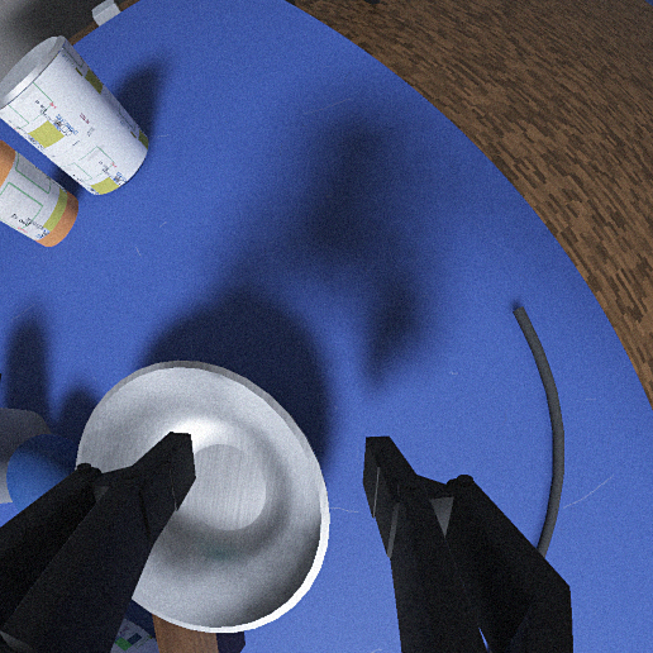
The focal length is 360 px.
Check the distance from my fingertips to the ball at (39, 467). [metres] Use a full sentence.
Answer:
From the end effector fingertips to the ball at (39, 467) it is 0.133 metres.
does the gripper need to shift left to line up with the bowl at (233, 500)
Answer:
yes
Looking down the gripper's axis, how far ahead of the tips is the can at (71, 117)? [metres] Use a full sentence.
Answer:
The forward offset of the can at (71, 117) from the gripper's fingertips along the approach axis is 0.061 metres.
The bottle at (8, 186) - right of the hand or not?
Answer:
no
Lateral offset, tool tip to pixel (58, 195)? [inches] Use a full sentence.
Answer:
The lateral move that lines the hand up with pixel (58, 195) is 7.2 inches left.
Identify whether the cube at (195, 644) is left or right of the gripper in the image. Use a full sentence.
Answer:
Relative to my fingers, the cube at (195, 644) is on my left.
